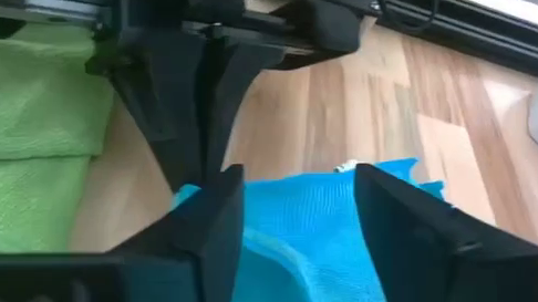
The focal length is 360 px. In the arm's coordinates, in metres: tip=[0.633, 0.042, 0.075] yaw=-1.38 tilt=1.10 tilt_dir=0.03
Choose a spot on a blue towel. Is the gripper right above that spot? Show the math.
Blue towel: at (304, 269)
Where the gripper would land: (244, 252)
Gap right in the image ~ 0.030 m
Gap up in the image ~ -0.003 m
Image right, in the arm's axes = (cos(yaw), sin(yaw)) = (cos(-1.38), sin(-1.38)) = (0.190, -0.982)
Image up, in the arm's axes = (-sin(yaw), cos(yaw)) = (0.982, 0.190)
Move = gap right * image right + gap up * image up = 0.030 * (0.190, -0.982) + (-0.003) * (0.982, 0.190) = (0.003, -0.030) m
Goal = tip + move = (0.633, 0.042) + (0.003, -0.030) = (0.636, 0.012) m
Length of the move = sqrt(0.003**2 + (-0.030)**2) = 0.030 m
Lined up (within 0.02 m)? 0.030 >= 0.02, so no
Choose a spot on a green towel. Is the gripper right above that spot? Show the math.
Green towel: at (10, 106)
Where the gripper would land: (244, 252)
Gap right in the image ~ -0.110 m
Gap up in the image ~ 0.047 m
Image right, in the arm's axes = (cos(yaw), sin(yaw)) = (cos(-1.38), sin(-1.38)) = (0.190, -0.982)
Image up, in the arm's axes = (-sin(yaw), cos(yaw)) = (0.982, 0.190)
Move = gap right * image right + gap up * image up = -0.110 * (0.190, -0.982) + 0.047 * (0.982, 0.190) = (0.025, 0.117) m
Goal = tip + move = (0.633, 0.042) + (0.025, 0.117) = (0.658, 0.159) m
Length of the move = sqrt(0.025**2 + 0.117**2) = 0.120 m
Lined up (within 0.02 m)? 0.120 >= 0.02, so no
